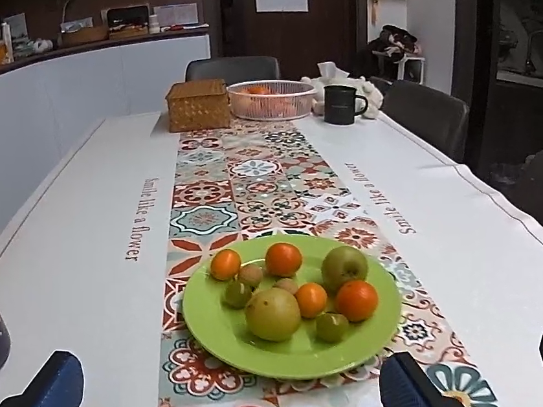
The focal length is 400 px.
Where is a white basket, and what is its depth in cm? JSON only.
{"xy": [287, 100], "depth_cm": 102.0}
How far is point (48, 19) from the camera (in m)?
1.895
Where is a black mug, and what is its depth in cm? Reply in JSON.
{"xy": [341, 98], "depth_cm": 96.5}
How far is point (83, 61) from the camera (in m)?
1.829
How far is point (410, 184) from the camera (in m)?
0.661
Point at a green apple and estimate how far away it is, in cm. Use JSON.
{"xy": [345, 264], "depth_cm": 39.3}
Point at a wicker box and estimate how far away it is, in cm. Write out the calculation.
Location: (194, 103)
Edge pixels: (168, 108), (227, 102)
Size in pixels = √((227 − 168)² + (108 − 102)²) = 59 px
Real size ≈ 15.3 cm
Depth = focal length × real size ÷ size in pixels = 400 × 15.3 ÷ 59 = 103.7 cm
